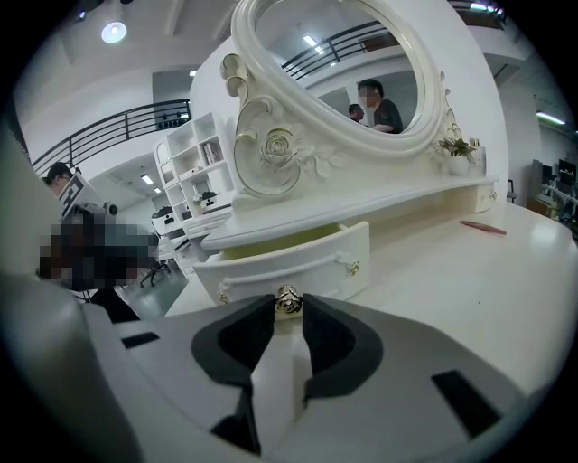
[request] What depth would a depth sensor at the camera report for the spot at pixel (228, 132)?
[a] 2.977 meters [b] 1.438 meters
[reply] b
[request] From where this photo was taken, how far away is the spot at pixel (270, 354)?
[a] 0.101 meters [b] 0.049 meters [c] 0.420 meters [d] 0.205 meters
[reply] a
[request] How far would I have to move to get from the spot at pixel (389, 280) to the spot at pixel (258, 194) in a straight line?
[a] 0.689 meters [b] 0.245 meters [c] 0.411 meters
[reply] b
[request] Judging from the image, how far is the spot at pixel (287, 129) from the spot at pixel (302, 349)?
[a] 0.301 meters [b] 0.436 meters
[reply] a
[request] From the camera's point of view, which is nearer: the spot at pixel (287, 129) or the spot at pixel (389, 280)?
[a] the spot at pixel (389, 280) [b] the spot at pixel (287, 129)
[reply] a
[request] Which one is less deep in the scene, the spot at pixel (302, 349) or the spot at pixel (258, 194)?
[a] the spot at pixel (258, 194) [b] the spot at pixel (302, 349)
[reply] b
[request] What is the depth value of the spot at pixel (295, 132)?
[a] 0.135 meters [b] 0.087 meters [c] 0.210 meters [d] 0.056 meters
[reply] c
